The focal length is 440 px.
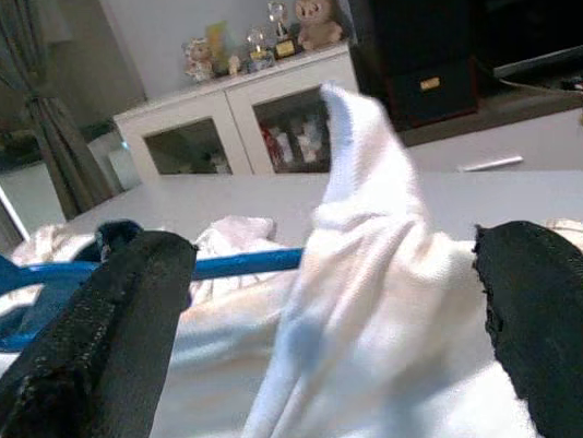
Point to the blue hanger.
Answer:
(18, 284)

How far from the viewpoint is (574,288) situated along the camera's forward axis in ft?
0.235

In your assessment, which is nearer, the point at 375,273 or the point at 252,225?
the point at 375,273

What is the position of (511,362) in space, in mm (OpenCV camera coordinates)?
(42, 27, 85)

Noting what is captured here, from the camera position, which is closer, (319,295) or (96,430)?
(96,430)

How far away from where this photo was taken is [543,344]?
7.7 centimetres

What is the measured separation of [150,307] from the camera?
3.13 inches

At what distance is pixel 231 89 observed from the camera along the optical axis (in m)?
1.194

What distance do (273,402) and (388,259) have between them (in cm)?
5.8

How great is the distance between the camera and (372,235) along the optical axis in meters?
0.151

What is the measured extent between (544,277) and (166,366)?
7.2 cm

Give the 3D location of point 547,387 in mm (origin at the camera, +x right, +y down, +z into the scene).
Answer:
(44, 29, 75)

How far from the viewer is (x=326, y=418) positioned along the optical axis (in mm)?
137

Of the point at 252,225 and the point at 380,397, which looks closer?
the point at 380,397

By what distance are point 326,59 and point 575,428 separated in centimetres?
114.1

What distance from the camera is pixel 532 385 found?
79mm

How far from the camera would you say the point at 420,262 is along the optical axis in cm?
14.4

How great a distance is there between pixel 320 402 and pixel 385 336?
0.091ft
